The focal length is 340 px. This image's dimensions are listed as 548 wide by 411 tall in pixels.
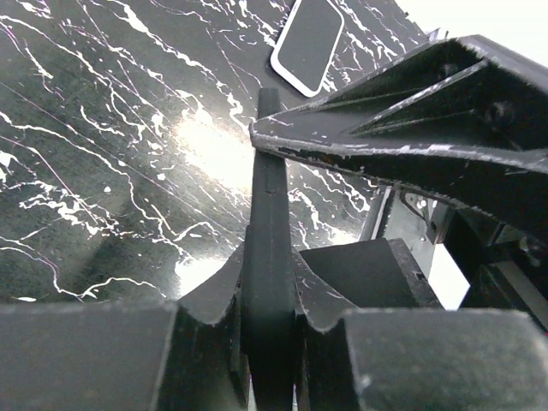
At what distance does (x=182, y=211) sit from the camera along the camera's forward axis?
0.32 meters

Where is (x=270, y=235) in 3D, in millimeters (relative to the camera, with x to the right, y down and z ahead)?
(-1, 7, 93)

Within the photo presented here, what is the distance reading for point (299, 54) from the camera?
1.379ft

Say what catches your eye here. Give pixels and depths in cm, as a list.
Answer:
- phone case (308, 44): 43.1 cm
- tabletop (103, 128): 29.3 cm

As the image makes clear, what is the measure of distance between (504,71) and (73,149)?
299 millimetres

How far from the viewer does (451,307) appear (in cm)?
54.6

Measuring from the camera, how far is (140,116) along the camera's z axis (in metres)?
0.31

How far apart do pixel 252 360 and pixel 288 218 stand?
0.04 metres

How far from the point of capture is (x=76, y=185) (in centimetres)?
27.6

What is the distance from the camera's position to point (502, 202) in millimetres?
81

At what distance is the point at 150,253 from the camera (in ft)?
0.99

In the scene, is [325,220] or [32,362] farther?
[325,220]

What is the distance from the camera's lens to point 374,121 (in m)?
0.11

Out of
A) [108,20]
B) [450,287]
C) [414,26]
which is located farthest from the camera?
[414,26]

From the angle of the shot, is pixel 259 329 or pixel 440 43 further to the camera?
pixel 440 43

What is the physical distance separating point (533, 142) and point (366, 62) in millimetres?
473

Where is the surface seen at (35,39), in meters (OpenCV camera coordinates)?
(-0.199, -0.140, 0.274)

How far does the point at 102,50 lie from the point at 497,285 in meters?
0.35
